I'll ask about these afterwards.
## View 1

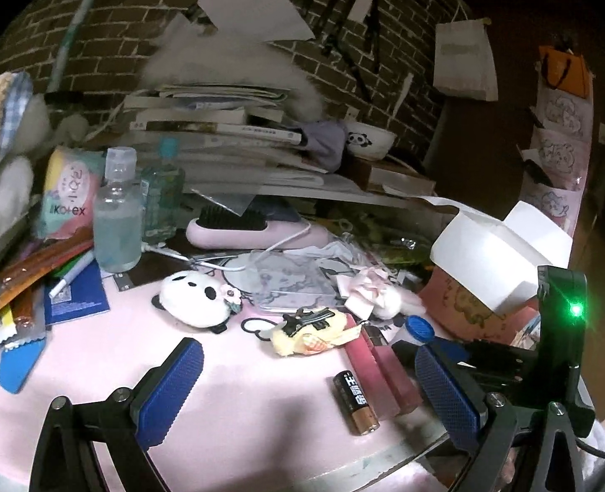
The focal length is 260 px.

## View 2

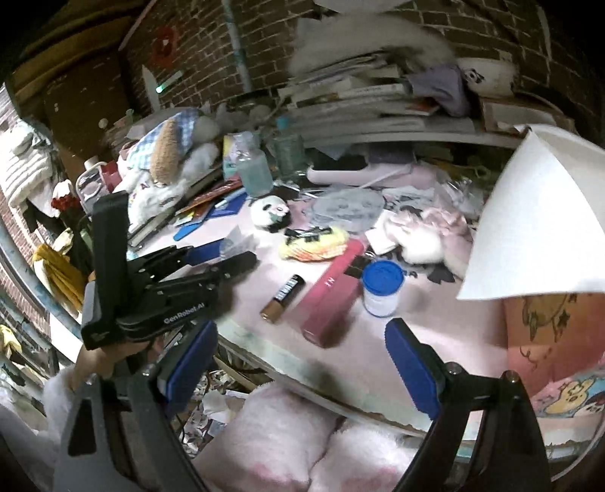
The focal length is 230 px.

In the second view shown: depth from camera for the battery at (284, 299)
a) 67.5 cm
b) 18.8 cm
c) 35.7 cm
b) 18.8 cm
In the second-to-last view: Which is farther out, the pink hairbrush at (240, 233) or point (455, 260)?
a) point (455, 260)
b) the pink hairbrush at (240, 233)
b) the pink hairbrush at (240, 233)
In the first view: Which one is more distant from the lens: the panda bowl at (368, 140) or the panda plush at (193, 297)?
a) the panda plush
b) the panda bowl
b) the panda bowl
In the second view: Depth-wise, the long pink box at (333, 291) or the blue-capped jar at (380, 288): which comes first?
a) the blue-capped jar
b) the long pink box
a) the blue-capped jar
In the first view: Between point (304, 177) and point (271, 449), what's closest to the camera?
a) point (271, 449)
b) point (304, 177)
a) point (271, 449)
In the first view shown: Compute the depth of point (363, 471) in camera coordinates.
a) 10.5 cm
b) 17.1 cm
a) 10.5 cm
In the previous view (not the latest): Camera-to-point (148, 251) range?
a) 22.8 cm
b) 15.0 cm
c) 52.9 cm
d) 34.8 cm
a) 22.8 cm
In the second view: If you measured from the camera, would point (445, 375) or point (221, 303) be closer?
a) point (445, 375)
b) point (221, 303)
a) point (445, 375)
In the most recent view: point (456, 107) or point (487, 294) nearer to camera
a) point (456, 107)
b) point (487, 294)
b) point (487, 294)
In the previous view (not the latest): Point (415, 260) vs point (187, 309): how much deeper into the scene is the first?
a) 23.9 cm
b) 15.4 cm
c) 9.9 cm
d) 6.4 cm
a) 23.9 cm
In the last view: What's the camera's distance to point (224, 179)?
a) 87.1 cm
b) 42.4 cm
b) 42.4 cm
